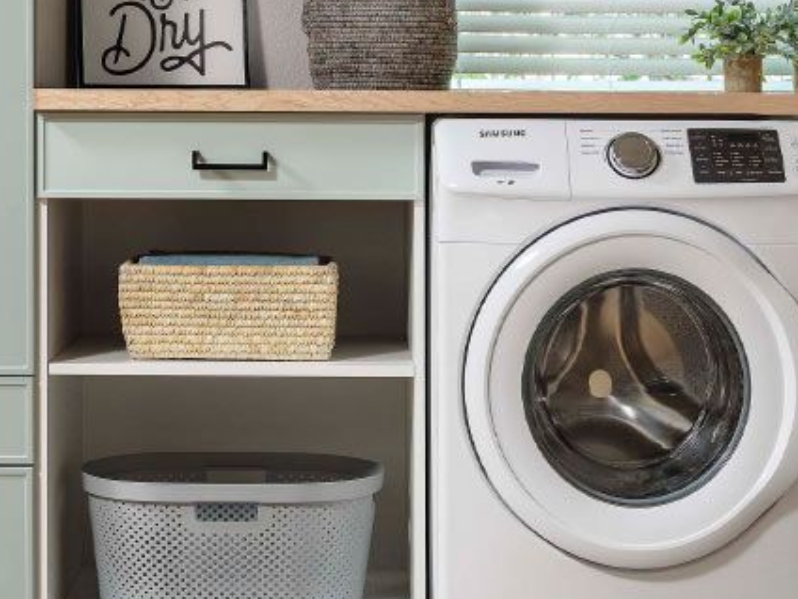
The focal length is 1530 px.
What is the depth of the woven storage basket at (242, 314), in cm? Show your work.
Endpoints: (117, 308), (338, 308)
Physical size ≈ 35.5 cm
Apparent size = 338 - 117 = 221 px
Depth = focal length · physical size / apparent size = 1530 · 35.5 / 221 = 245.8 cm
